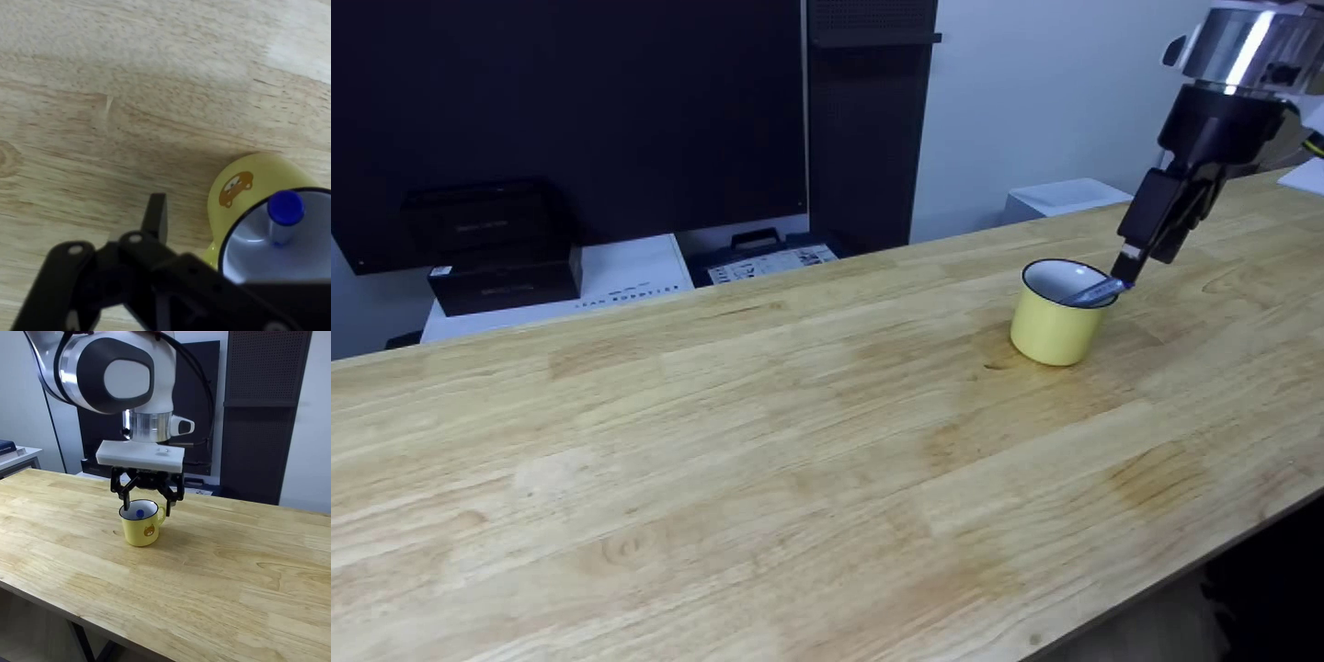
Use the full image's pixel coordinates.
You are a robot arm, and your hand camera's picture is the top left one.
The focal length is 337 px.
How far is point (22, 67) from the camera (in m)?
0.229
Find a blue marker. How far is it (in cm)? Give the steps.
Location: (287, 208)
Edge pixels: (270, 218), (302, 216)
Size in pixels = sqrt((302 - 270)^2 + (218 - 216)^2) = 32 px
Physical size: about 1.7 cm
Distance = focal length * physical size / size in pixels = 337 * 1.7 / 32 = 17.9 cm
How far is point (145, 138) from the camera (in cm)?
25.6
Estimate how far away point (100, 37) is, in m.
0.228
